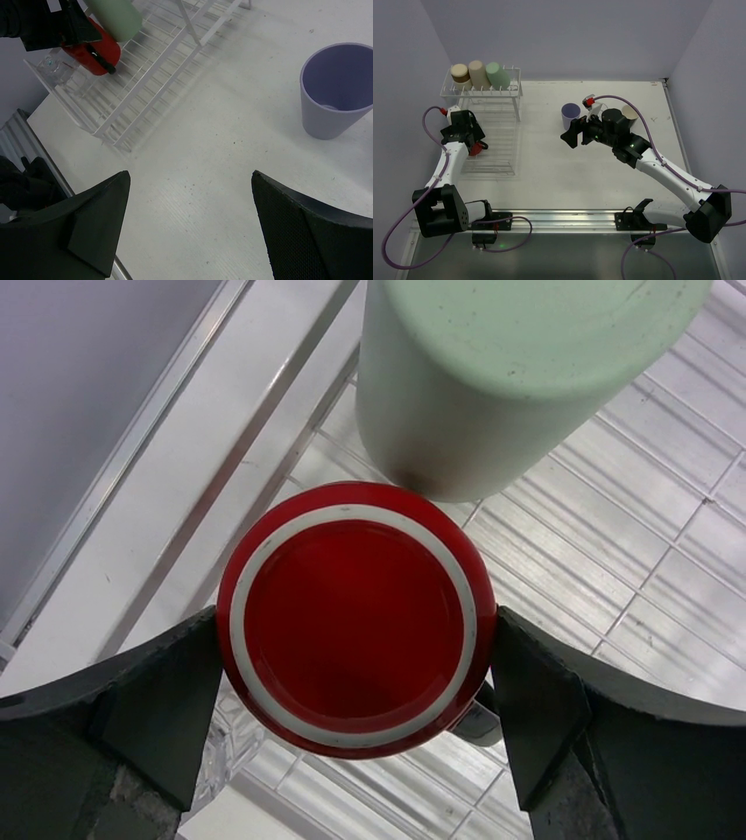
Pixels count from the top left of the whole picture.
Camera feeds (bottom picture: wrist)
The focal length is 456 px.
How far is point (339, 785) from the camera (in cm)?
26.6
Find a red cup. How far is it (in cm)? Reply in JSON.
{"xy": [354, 613], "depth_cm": 12.7}
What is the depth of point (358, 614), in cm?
12.7
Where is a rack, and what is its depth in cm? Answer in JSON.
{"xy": [653, 514], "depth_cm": 25.0}
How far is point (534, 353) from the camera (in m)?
0.080
